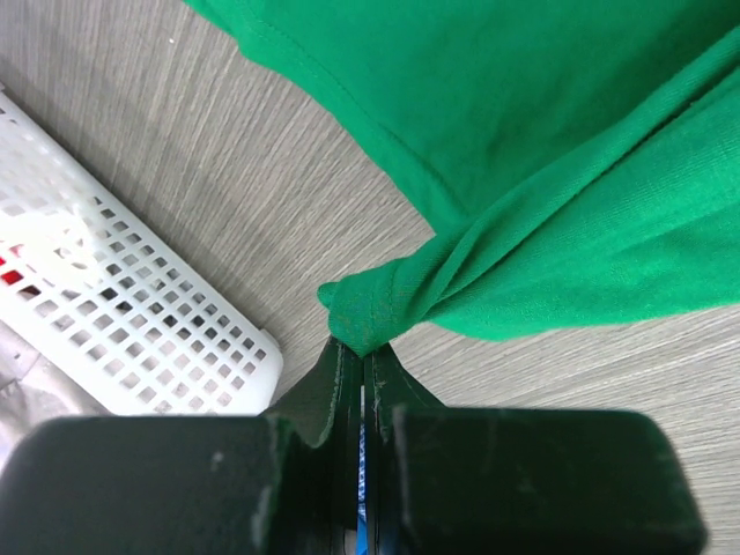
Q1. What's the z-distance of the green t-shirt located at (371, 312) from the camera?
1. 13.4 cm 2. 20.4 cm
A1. 1

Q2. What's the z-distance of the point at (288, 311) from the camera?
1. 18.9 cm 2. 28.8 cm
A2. 2

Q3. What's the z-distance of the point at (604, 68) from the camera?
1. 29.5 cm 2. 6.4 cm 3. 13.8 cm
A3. 3

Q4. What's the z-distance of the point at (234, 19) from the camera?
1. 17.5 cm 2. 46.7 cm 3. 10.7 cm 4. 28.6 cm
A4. 1

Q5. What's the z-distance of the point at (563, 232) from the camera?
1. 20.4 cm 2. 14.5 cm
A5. 2

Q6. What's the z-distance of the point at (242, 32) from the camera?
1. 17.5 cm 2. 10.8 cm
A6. 1

